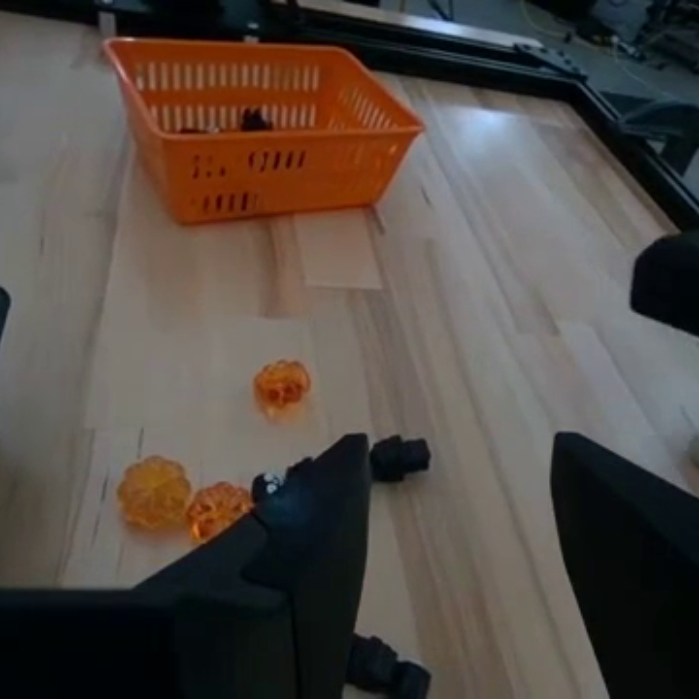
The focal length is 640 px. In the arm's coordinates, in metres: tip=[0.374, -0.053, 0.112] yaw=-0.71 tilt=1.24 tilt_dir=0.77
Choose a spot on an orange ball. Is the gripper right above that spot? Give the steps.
Orange ball: pixel (152, 492)
Spot straight below the gripper: below the image
Offset right in the image ≈ -0.068 m
Offset up in the image ≈ 0.058 m
Image right, in the arm's axes = (cos(yaw), sin(yaw)) = (cos(-0.71), sin(-0.71)) = (0.758, -0.652)
Image up, in the arm's axes = (-sin(yaw), cos(yaw)) = (0.652, 0.758)
Move = offset right · image right + offset up · image up = -0.068 · (0.758, -0.652) + 0.058 · (0.652, 0.758) = (-0.014, 0.088) m
New position = tip + move = (0.374, -0.053) + (-0.014, 0.088) = (0.360, 0.035) m
Length of the move = √((-0.014)² + 0.088²) = 0.089 m
Lined up (within 0.02 m)? 0.089 ≥ 0.02, so no
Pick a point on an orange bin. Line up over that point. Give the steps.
Orange bin: pixel (230, 173)
Spot straight below the gripper: below the image
Offset right in the image ≈ -0.080 m
Offset up in the image ≈ 0.234 m
Image right, in the arm's axes = (cos(yaw), sin(yaw)) = (cos(-0.71), sin(-0.71)) = (0.758, -0.652)
Image up, in the arm's axes = (-sin(yaw), cos(yaw)) = (0.652, 0.758)
Move = offset right · image right + offset up · image up = -0.080 · (0.758, -0.652) + 0.234 · (0.652, 0.758) = (0.092, 0.230) m
New position = tip + move = (0.374, -0.053) + (0.092, 0.230) = (0.466, 0.177) m
Length of the move = √(0.092² + 0.230²) = 0.248 m
Lined up before the move (within 0.02 m)? 0.248 ≥ 0.02, so no
